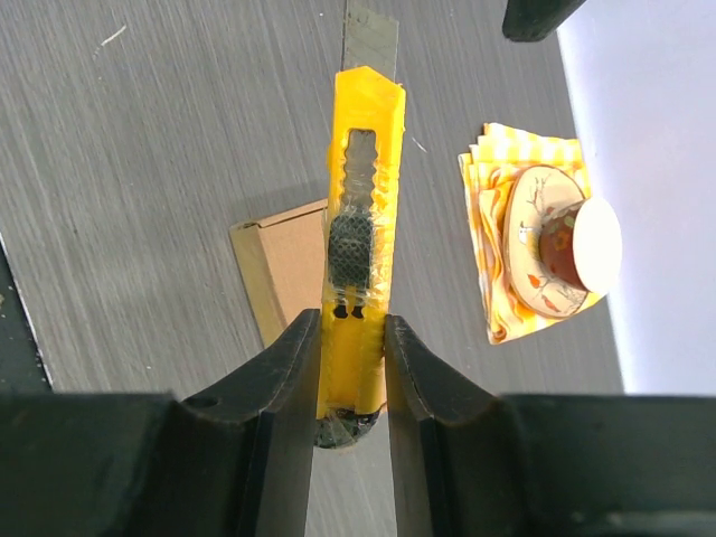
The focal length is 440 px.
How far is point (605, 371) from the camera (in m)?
0.676
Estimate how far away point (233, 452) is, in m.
0.050
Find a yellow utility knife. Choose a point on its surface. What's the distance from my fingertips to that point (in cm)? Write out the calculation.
Where the fingertips would meet: pixel (351, 321), depth ≈ 14.9 cm
Yellow utility knife: pixel (369, 106), depth ≈ 12.9 cm
Forward = object depth - fingertip depth = 12.9 - 14.9 = -2.0 cm
Right of the fingertips ≈ 0.6 cm
Down from the fingertips ≈ -6.5 cm
Straight-line distance = sqrt(forward^2 + right^2 + down^2) = sqrt((-2.0)^2 + 0.6^2 + (-6.5)^2) = 6.8 cm
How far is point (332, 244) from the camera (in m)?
0.137
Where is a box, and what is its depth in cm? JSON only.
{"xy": [280, 248], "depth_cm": 32.2}
